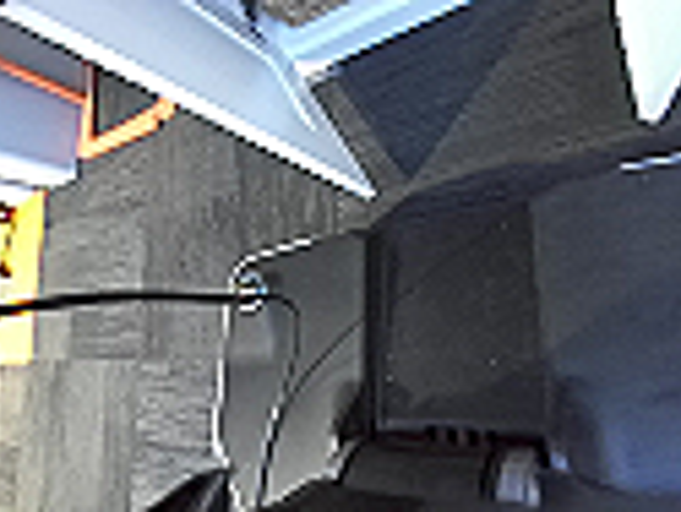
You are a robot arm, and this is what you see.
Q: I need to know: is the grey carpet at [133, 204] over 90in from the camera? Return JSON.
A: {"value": false}
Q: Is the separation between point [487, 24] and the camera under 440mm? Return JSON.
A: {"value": false}
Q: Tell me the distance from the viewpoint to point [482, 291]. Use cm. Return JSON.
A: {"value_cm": 53.4}
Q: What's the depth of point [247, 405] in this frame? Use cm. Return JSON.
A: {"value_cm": 62.0}
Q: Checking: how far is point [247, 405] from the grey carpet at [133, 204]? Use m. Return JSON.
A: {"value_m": 0.899}
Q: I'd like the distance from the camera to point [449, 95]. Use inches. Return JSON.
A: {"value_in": 34.0}
